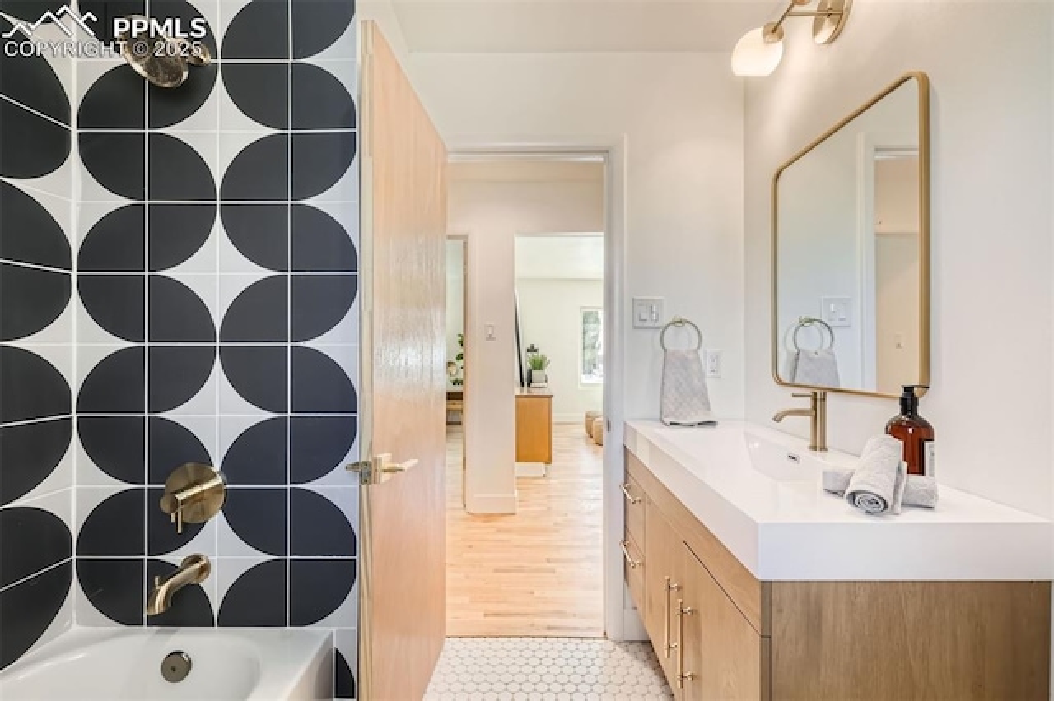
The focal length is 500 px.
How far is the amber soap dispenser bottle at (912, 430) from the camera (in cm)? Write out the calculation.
Edges: (909, 384), (909, 474)
Physical size ≈ 18.0 cm
Size in the image = 474 - 384 = 90 px
Depth = focal length × physical size / size in the image = 500 × 18.0 / 90 = 100.0 cm
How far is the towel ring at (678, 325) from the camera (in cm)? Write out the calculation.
Edges: (659, 335), (702, 335)
Physical size ≈ 17.7 cm
Size in the image = 702 - 659 = 43 px
Depth = focal length × physical size / size in the image = 500 × 17.7 / 43 = 205.8 cm
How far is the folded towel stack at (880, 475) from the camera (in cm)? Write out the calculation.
Edges: (878, 435), (878, 515)
Physical size ≈ 14.2 cm
Size in the image = 515 - 435 = 80 px
Depth = focal length × physical size / size in the image = 500 × 14.2 / 80 = 88.8 cm
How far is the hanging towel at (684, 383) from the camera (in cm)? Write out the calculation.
Edges: (687, 350), (687, 426)
Physical size ≈ 29.7 cm
Size in the image = 426 - 350 = 76 px
Depth = focal length × physical size / size in the image = 500 × 29.7 / 76 = 195.4 cm
